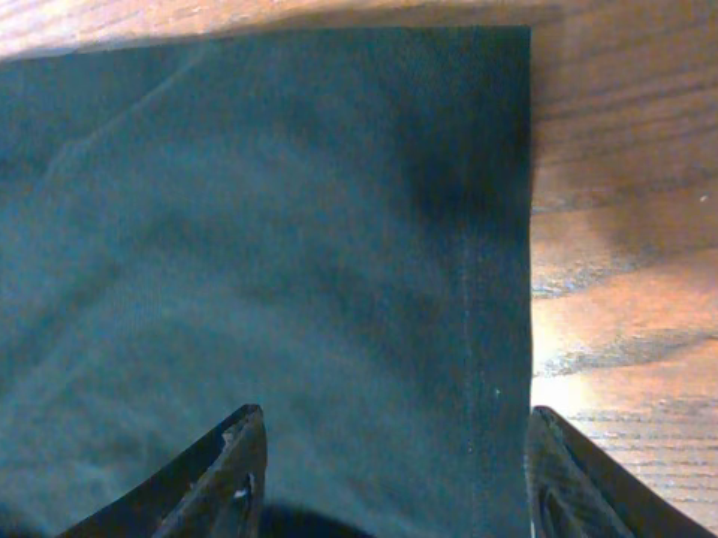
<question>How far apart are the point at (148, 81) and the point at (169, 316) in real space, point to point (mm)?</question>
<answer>91 mm</answer>
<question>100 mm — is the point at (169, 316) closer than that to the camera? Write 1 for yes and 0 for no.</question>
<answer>0</answer>
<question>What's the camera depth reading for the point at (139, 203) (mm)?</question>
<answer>200 mm</answer>
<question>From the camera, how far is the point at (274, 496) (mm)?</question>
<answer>196 mm</answer>
